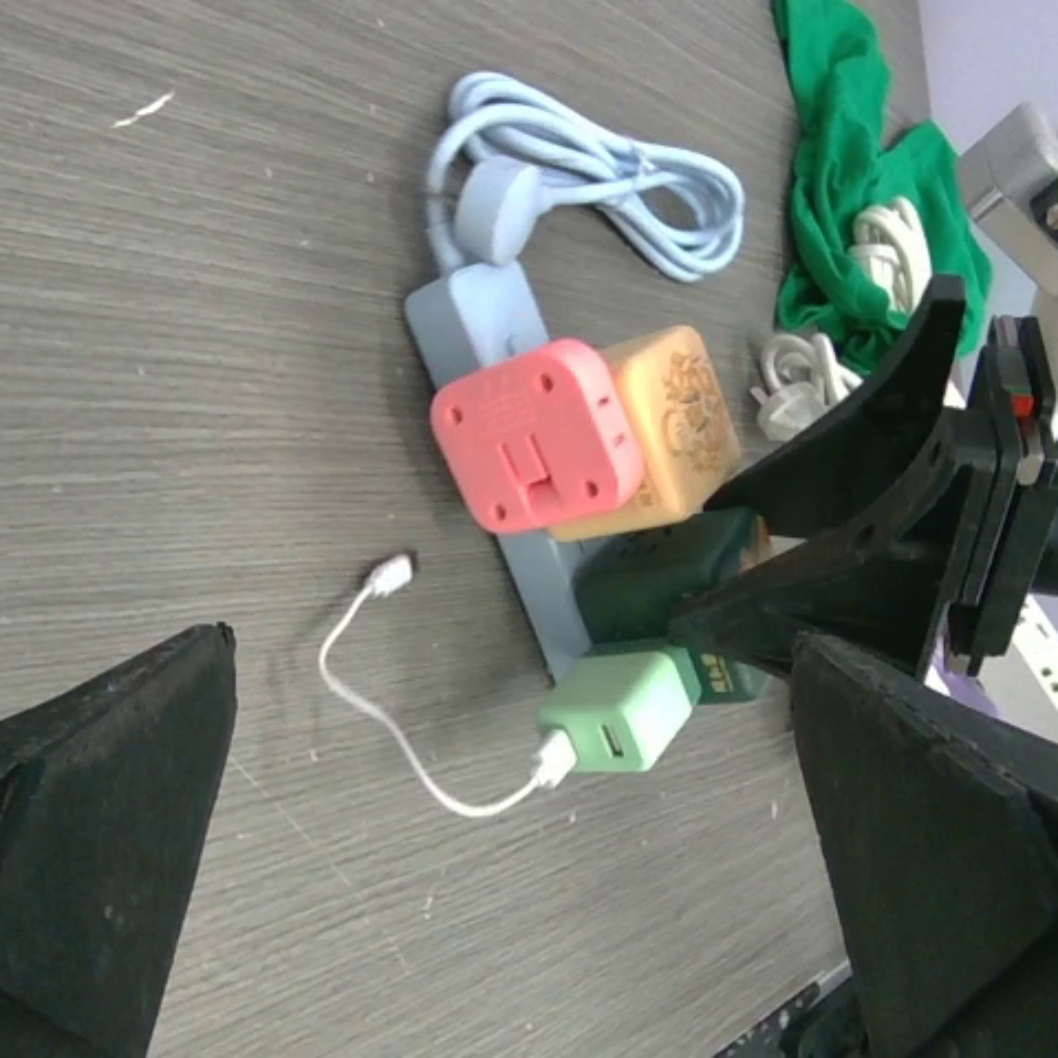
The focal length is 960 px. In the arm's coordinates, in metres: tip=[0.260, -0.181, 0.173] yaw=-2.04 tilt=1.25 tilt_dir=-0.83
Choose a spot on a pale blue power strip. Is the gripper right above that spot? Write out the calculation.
Pale blue power strip: at (470, 314)
Where the gripper would land: (94, 690)
Offset right in the image ≈ 0.100 m
Offset up in the image ≈ 0.132 m
Image right, in the arm's axes = (cos(yaw), sin(yaw)) = (cos(-2.04), sin(-2.04)) = (-0.452, -0.892)
Image up, in the arm's axes = (-sin(yaw), cos(yaw)) = (0.892, -0.452)
Move = offset right × image right + offset up × image up = 0.100 × (-0.452, -0.892) + 0.132 × (0.892, -0.452) = (0.073, -0.149) m
Target = tip + move = (0.260, -0.181) + (0.073, -0.149) = (0.333, -0.330) m
Distance to move = √(0.073² + (-0.149)²) = 0.166 m
Lined up (within 0.02 m)? 0.166 ≥ 0.02, so no
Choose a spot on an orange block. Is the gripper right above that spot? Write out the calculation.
Orange block: at (666, 384)
Where the gripper would land: (94, 690)
Offset right in the image ≈ 0.134 m
Offset up in the image ≈ 0.099 m
Image right, in the arm's axes = (cos(yaw), sin(yaw)) = (cos(-2.04), sin(-2.04)) = (-0.452, -0.892)
Image up, in the arm's axes = (-sin(yaw), cos(yaw)) = (0.892, -0.452)
Move = offset right × image right + offset up × image up = 0.134 × (-0.452, -0.892) + 0.099 × (0.892, -0.452) = (0.028, -0.164) m
Target = tip + move = (0.260, -0.181) + (0.028, -0.164) = (0.288, -0.345) m
Distance to move = √(0.028² + (-0.164)²) = 0.166 m
Lined up (within 0.02 m)? 0.166 ≥ 0.02, so no
